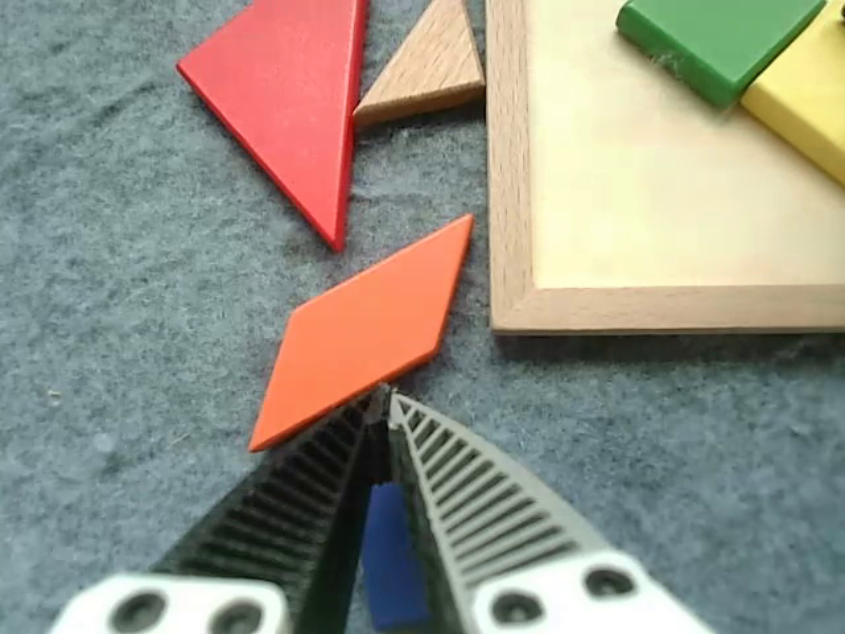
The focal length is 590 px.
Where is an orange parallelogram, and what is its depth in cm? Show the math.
Location: (371, 332)
Opposite edges: (335, 286), (388, 381)
Span in the image = √((388 − 335)² + (381 − 286)²) = 109 px
True span ≈ 2.6 cm
Distance from the camera = focal length × true span / span in the image = 590 × 2.6 / 109 = 14.1 cm
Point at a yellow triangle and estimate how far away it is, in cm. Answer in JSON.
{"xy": [806, 111], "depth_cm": 13.7}
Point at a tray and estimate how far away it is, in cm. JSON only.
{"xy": [508, 159], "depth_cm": 14.3}
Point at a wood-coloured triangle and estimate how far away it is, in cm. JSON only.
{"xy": [429, 68], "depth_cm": 15.1}
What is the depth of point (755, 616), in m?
0.12
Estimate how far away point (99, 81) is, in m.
0.17
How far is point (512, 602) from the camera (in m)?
0.07
